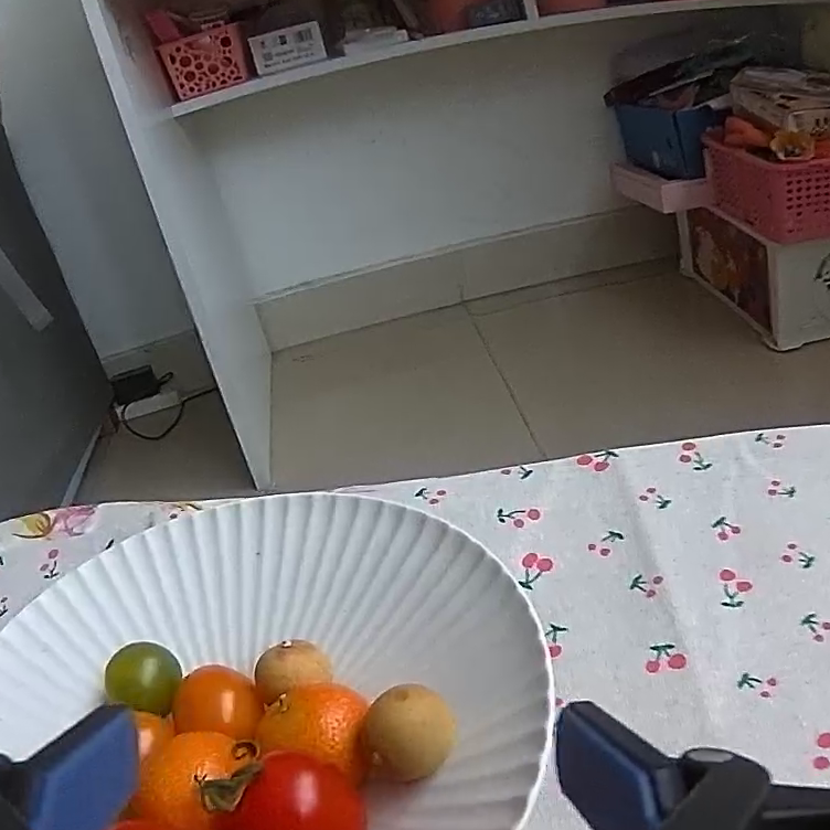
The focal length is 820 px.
Q: Compared with 4 cm, is the pale yellow fruit at (x=411, y=724) wider?
A: no
Q: Judging by the image, which way, down or up, should the pale yellow fruit at (x=411, y=724) go to reach the white ribbed plate at (x=393, y=591)?
A: up
Q: Going by the photo, to move the white ribbed plate at (x=393, y=591) to where the green fruit at (x=141, y=674) is, would you go right or left?
A: left
